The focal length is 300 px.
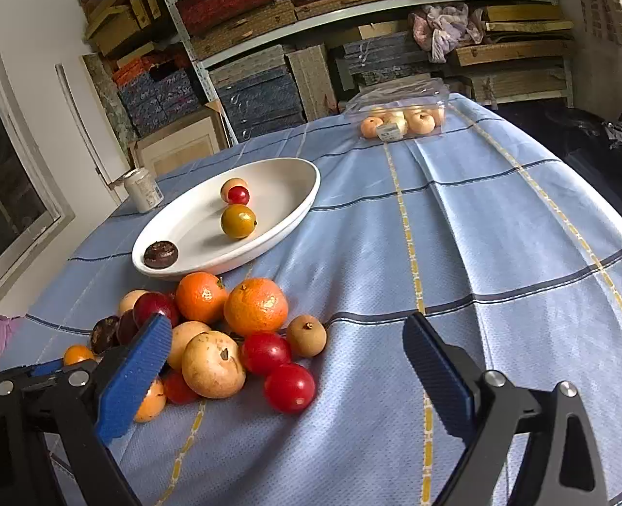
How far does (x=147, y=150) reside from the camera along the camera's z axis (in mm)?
1412

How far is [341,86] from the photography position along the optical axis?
128.6 centimetres

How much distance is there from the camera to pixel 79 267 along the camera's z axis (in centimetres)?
44.2

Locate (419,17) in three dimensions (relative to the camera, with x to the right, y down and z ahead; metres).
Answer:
(0.515, -1.032, 0.956)

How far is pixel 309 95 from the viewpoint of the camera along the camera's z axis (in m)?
1.282

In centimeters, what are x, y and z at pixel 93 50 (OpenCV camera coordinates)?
(-130.1, -122.5, 112.5)

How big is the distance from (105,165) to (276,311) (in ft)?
5.483

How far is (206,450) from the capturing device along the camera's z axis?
6.02 inches

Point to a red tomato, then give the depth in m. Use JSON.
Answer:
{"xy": [290, 387], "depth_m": 0.155}

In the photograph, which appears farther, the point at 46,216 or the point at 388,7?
the point at 46,216

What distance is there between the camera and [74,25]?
3.094ft

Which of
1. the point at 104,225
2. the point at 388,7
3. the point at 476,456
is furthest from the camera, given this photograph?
the point at 388,7

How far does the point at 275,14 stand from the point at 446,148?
114.6cm

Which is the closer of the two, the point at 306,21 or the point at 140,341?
the point at 140,341

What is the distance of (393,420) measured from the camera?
14.3 cm

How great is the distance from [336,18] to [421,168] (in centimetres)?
110.9

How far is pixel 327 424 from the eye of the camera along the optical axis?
0.501 ft

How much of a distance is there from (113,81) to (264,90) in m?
1.007
